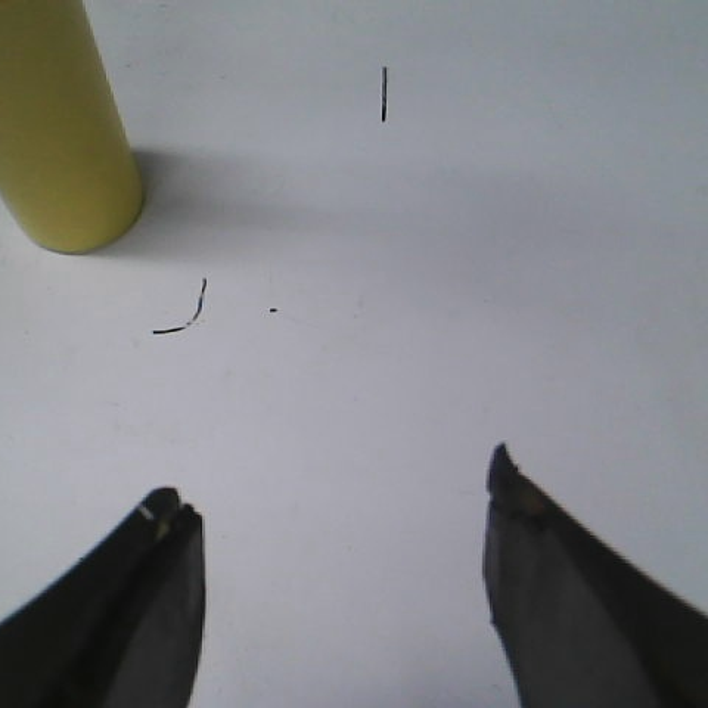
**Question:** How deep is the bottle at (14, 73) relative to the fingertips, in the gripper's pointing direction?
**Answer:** That'd be 16.8 cm.

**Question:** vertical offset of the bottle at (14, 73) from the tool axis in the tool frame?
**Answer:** It's 6.7 cm up in the gripper's frame.

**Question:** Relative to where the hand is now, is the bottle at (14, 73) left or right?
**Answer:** Going by the photo, left.

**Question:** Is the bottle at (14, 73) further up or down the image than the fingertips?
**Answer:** In the image, the bottle at (14, 73) appears further up.

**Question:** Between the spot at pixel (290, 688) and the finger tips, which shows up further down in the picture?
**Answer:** The spot at pixel (290, 688) is further down in the picture.

